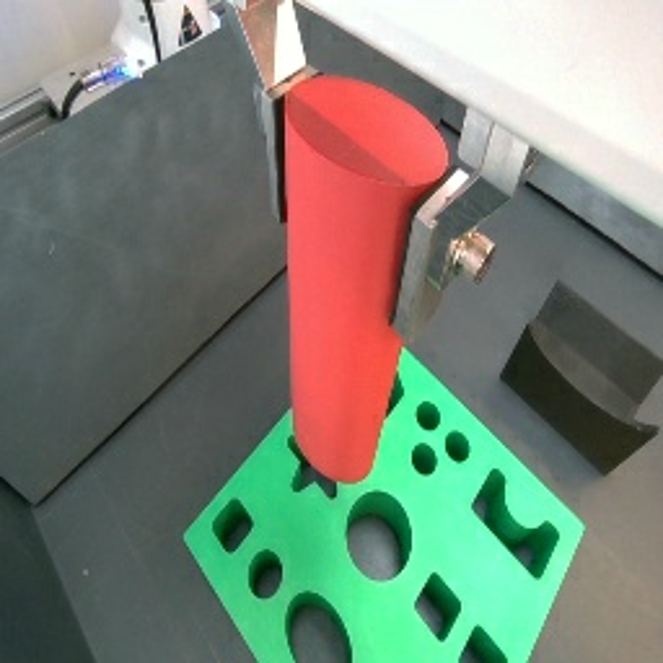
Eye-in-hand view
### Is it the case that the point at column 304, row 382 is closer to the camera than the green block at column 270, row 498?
yes

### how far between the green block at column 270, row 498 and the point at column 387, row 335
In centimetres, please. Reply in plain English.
The green block at column 270, row 498 and the point at column 387, row 335 sit about 21.5 cm from each other.

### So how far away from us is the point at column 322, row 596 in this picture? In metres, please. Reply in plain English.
The point at column 322, row 596 sits 0.303 m from the camera.

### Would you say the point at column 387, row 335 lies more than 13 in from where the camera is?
no

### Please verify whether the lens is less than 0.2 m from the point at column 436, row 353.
no

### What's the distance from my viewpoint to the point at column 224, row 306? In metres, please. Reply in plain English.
Looking through the camera, the point at column 224, row 306 is about 0.461 m away.

